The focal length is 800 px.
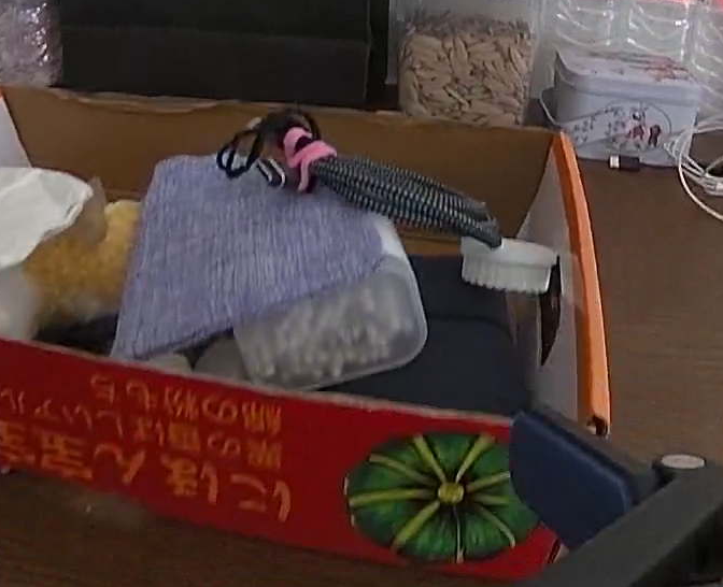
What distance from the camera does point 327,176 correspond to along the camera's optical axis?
0.967 ft

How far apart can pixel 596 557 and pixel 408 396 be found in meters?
0.190

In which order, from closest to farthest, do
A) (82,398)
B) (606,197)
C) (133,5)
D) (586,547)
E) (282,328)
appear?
(586,547), (82,398), (282,328), (606,197), (133,5)

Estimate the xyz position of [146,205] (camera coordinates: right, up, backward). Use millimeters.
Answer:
(-91, 37, -329)

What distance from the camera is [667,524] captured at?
7.9cm

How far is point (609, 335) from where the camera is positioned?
367 mm

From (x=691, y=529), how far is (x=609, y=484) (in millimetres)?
23

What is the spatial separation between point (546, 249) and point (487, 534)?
0.135 metres

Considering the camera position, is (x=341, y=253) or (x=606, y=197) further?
(x=606, y=197)

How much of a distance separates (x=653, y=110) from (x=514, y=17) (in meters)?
0.117

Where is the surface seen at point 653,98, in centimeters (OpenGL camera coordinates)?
(20.7, 13.1, -52.3)

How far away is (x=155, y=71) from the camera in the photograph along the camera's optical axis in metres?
0.597

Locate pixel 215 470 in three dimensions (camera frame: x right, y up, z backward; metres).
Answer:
(-0.043, -0.054, -0.237)

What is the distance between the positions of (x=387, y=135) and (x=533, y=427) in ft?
0.977

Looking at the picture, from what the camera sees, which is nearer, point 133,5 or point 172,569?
point 172,569

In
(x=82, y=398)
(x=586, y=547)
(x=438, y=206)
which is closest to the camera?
(x=586, y=547)

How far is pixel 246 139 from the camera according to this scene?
1.038 ft

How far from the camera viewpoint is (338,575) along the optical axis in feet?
0.805

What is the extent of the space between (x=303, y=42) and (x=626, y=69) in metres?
0.237

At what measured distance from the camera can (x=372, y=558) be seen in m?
0.248

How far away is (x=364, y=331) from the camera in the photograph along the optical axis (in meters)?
0.262

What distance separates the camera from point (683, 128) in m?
0.532
